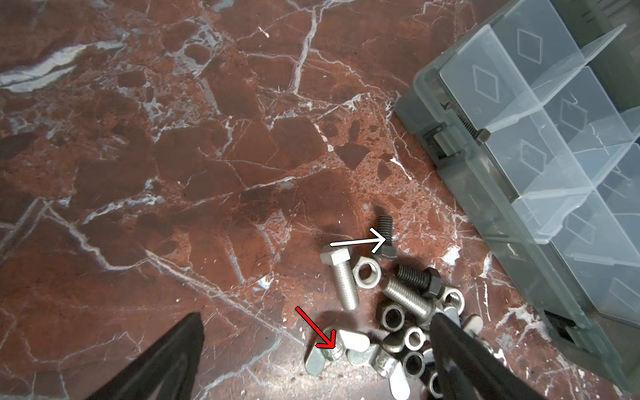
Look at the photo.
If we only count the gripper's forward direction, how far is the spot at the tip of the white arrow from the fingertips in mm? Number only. 93
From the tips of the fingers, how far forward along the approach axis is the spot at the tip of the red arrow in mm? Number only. 46
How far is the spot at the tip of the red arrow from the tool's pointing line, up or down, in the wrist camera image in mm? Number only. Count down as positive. +84
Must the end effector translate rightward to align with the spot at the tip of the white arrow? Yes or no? yes
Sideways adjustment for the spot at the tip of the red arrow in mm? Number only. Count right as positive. +12
